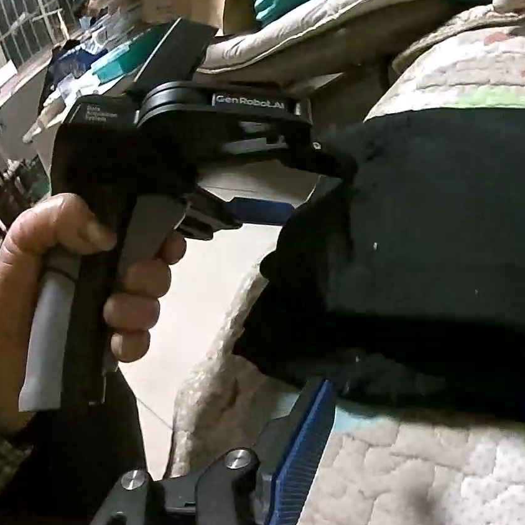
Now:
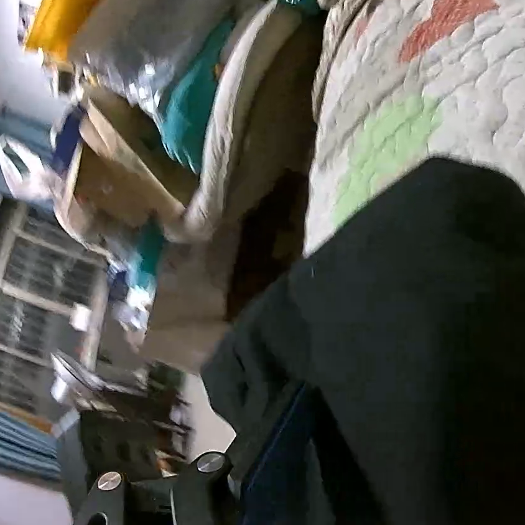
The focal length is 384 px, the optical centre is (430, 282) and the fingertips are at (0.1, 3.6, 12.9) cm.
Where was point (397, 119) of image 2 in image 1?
[511, 100]
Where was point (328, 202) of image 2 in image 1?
[429, 104]
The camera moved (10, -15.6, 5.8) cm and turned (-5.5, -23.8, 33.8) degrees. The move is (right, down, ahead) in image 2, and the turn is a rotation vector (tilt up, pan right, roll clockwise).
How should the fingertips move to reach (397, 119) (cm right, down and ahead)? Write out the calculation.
Match in image 1: (511, 100)
Lens distortion: too large to triangulate
Depth by eye: about 22.1 cm
Right of the camera: about -2.1 cm
Down from the camera: about -10.1 cm
Offset = (right, down, depth) - fingertips = (-2.1, -10.1, 22.1) - (0.1, 3.6, 12.9) = (-2.2, -13.7, 9.2) cm
Between the fingers? no
